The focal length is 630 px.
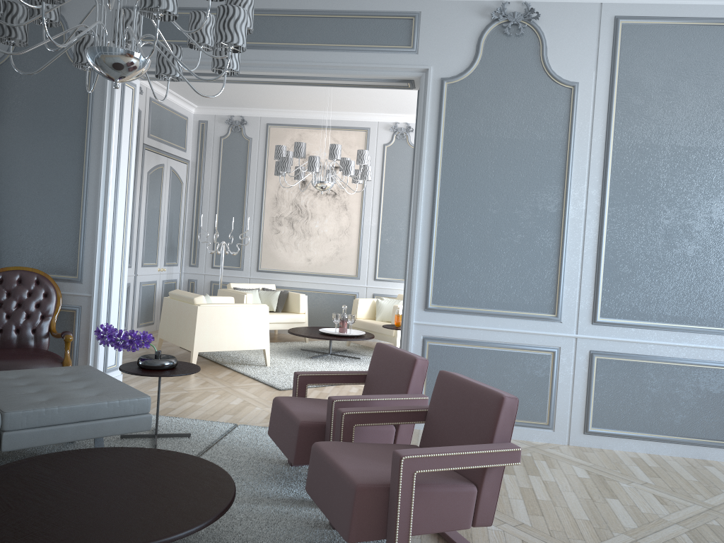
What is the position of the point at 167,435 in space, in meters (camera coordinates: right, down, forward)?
(-1.04, 0.94, 3.35)

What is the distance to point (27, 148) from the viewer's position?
4237 millimetres

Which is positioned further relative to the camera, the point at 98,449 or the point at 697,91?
the point at 697,91

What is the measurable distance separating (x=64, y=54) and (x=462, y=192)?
2804 mm

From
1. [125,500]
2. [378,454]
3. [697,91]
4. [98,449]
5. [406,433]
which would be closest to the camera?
[125,500]

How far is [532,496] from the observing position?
2.91 meters

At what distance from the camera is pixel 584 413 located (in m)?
3.77

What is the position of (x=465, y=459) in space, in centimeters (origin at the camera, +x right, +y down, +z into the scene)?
(33, 63, 200)

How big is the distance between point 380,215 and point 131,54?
17.7ft

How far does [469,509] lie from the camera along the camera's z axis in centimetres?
208

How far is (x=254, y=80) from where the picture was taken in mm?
4242

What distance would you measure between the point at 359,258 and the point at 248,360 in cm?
234

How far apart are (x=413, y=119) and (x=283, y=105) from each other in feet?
5.14

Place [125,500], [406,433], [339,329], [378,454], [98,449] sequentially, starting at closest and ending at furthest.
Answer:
[125,500], [378,454], [98,449], [406,433], [339,329]

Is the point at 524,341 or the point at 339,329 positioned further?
the point at 339,329

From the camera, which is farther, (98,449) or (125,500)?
(98,449)

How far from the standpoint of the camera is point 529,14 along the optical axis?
12.4 feet

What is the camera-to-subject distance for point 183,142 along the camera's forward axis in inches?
301

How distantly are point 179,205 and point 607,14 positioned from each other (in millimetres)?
5471

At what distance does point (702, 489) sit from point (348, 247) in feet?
16.5

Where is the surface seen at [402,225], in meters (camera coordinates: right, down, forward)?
(0.49, -0.42, 7.55)

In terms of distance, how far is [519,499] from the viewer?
9.39 ft

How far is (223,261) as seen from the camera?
732cm
